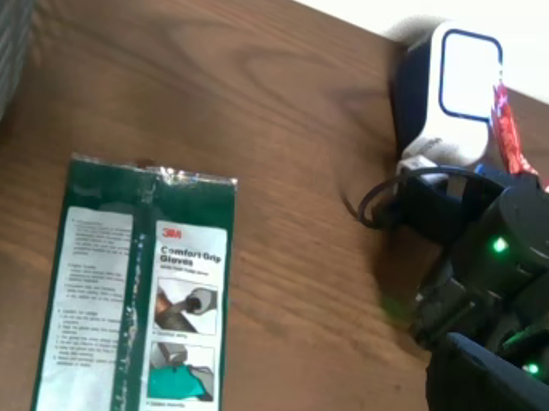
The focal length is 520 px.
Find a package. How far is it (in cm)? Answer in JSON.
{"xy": [126, 410], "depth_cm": 37.6}
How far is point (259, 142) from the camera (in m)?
0.492
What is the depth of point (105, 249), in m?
0.414
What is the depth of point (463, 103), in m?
0.492
